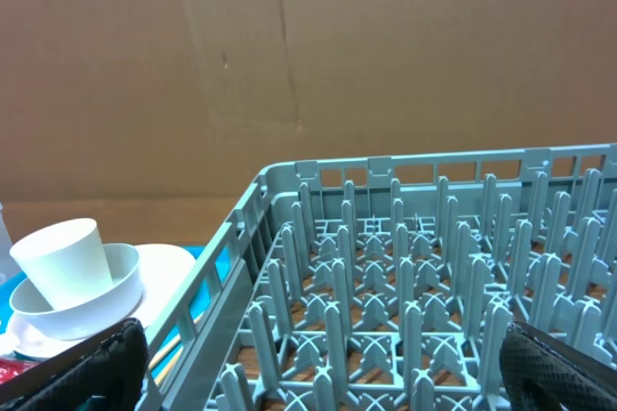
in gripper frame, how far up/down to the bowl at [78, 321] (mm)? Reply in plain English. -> The TCP, moving up or down in the gripper frame to center on the bowl at [78, 321], needs to go 169 millimeters down.
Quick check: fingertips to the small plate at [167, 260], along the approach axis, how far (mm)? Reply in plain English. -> Close to 306 millimeters.
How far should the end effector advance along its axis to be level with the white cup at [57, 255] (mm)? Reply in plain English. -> Around 222 millimeters forward.
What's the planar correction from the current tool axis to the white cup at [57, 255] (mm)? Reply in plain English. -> It's 251 millimeters left and 117 millimeters down in the gripper's frame.
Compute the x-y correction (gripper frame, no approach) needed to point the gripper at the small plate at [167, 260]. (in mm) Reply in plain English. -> Move 190 millimeters left and 178 millimeters down.
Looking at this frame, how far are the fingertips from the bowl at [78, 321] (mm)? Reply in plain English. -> I estimate 342 millimeters.
